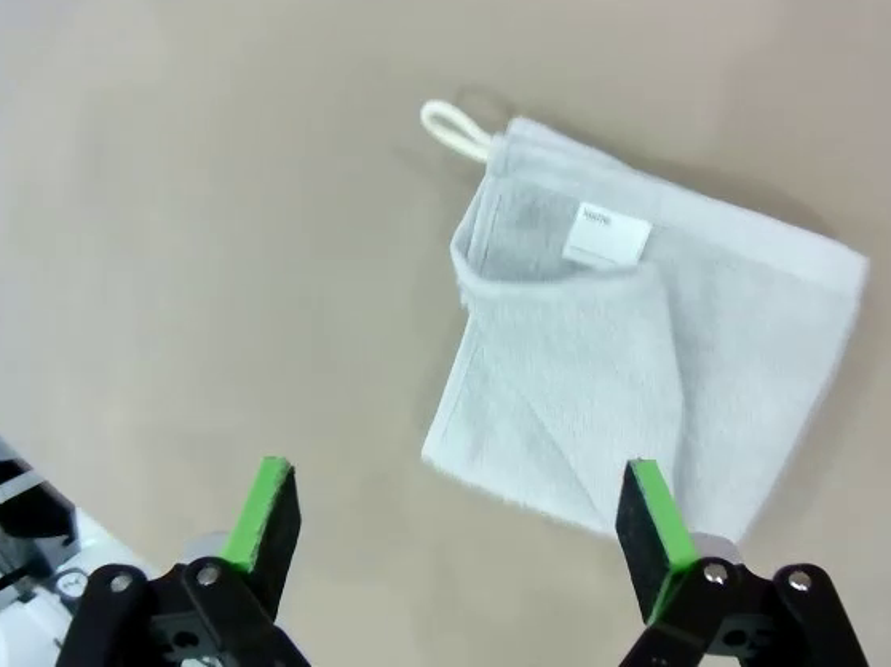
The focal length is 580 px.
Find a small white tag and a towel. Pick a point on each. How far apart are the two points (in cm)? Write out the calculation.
Small white tag: pixel (604, 240), depth ~ 23.3 cm
Towel: pixel (653, 319), depth ~ 23.0 cm
Difference in the image plane ~ 3.9 cm
Depth difference = 23.3 - 23.0 = 0.3 cm
Total distance = sqrt(difference in the image plane**2 + depth difference**2) = sqrt(3.9**2 + 0.3**2) = 3.9 cm
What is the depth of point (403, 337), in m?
0.287
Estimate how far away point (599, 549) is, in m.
0.278
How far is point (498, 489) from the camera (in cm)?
27.7
